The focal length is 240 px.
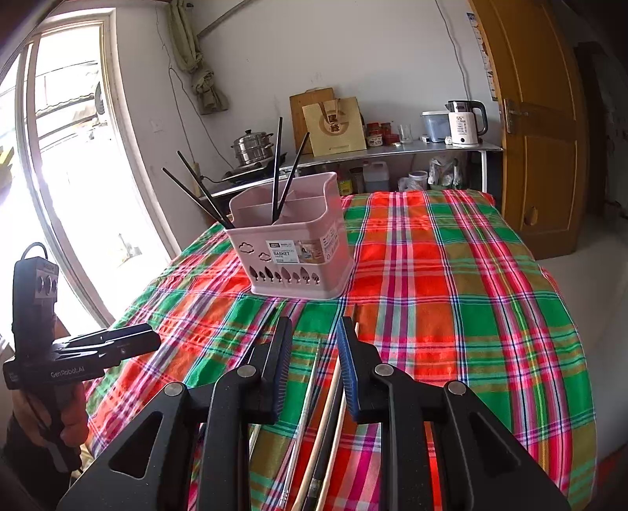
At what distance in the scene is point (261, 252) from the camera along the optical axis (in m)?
0.31

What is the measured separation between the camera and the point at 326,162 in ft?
3.78

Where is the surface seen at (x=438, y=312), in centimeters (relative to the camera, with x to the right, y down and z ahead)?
(14.0, 5.4, 24.0)

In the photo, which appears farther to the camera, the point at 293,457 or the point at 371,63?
the point at 371,63

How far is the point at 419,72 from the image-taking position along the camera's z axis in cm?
105.1

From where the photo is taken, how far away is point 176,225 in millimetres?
1356

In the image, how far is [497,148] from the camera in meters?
0.83

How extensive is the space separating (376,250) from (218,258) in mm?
333

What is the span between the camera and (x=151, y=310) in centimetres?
39.4

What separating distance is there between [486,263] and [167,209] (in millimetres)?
1563

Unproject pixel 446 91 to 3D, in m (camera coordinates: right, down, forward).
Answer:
(0.857, -1.093, 1.063)

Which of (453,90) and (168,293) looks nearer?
(168,293)

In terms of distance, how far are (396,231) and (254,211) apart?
9.85 inches

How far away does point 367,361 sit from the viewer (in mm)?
86

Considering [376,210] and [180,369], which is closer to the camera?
[180,369]

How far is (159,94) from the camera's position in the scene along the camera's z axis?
40.87 inches

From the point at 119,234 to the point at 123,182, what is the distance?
8.619 ft
